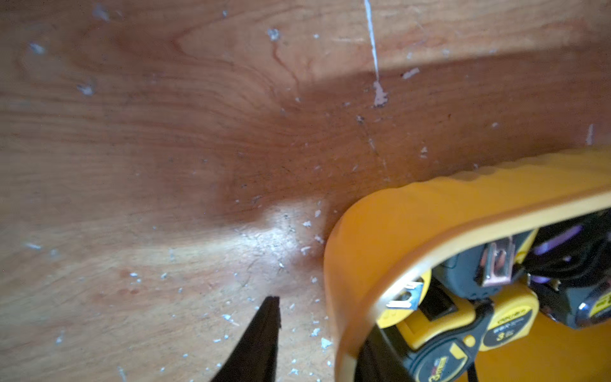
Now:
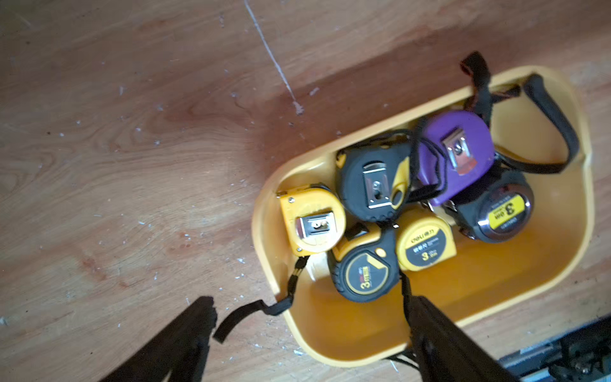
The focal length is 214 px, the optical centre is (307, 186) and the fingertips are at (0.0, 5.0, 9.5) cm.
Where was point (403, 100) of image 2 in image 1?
[516, 123]
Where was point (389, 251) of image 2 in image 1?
[478, 339]
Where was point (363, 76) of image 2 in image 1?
[484, 71]
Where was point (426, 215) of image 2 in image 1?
[525, 292]
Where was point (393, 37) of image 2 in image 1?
[543, 23]
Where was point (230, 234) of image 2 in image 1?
[217, 279]
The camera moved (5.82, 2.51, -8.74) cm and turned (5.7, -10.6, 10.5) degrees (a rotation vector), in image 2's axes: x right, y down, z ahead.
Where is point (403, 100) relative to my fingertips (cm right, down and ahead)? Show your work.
In image 1: (516, 123)
Lens distortion: small
With the camera's turn undone = (516, 123) rotated by (-5.7, 10.6, -10.5) degrees = (583, 86)
Disparity in x = 583 − 403 = 180 px
Pixels from centre = 583 − 307 = 276 px
Depth = (focal length × move right − pixels from centre × move ahead) / disparity = (214 × 5.82 − 276 × (-8.74)) / 180 = (1245.48 − (-2412.24)) / 180 = 3657.72 / 180 = 20.3 cm
Right of the camera ≈ 9.1 cm
Down from the camera ≈ -7.6 cm
From the fingertips = (right, down, depth) − fingertips = (9.1, -7.6, 20.3) − (0.0, 5.0, 9.5) = (9.1, -12.6, 10.8) cm
Between the fingers? no
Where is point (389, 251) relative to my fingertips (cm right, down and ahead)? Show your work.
In image 1: (478, 339)
Lens distortion: small
With the camera's turn undone = (478, 339) rotated by (-5.7, 10.6, -10.5) degrees = (614, 364)
Disparity in x = 614 − 389 = 225 px
Pixels from centre = 614 − 307 = 307 px
Depth = (focal length × move right − pixels from centre × move ahead) / disparity = (214 × 5.82 − 307 × (-8.74)) / 225 = (1245.48 − (-2683.18)) / 225 = 3928.66 / 225 = 17.5 cm
Right of the camera ≈ 6.7 cm
Down from the camera ≈ 5.0 cm
From the fingertips = (right, down, depth) − fingertips = (6.7, 5.0, 17.5) − (0.0, 5.0, 9.5) = (6.7, 0.0, 8.0) cm
Between the fingers? no
